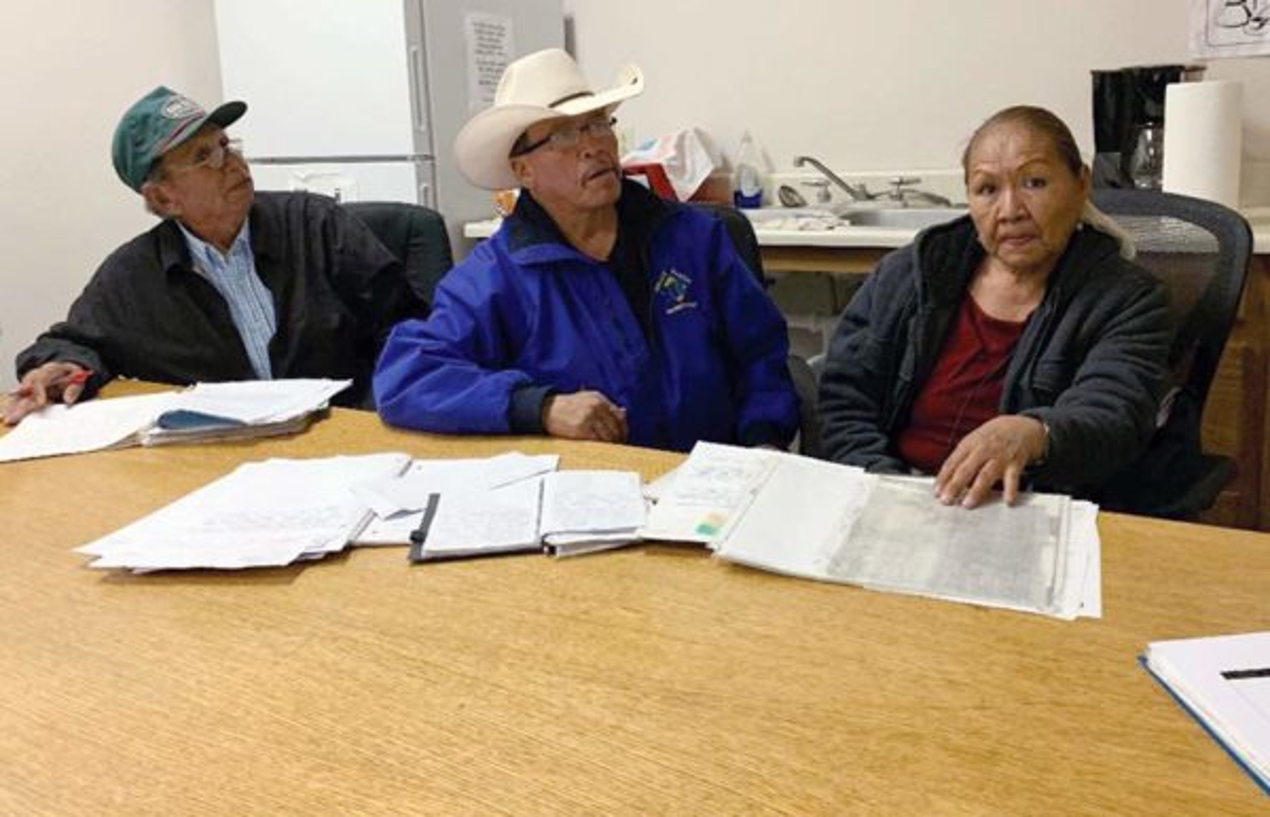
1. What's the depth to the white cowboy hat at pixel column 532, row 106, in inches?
116.2 in, roughly.
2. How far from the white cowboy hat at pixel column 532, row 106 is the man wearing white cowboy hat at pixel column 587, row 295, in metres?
About 0.328 m, straight-line.
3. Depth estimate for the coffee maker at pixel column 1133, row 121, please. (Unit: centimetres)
Maybe 382.3 cm.
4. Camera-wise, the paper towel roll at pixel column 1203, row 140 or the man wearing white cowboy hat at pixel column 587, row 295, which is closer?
The man wearing white cowboy hat is in front.
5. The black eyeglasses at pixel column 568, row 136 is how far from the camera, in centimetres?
It's 298.3 cm away.
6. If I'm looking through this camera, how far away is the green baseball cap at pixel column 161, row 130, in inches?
Looks like 126.8 in.
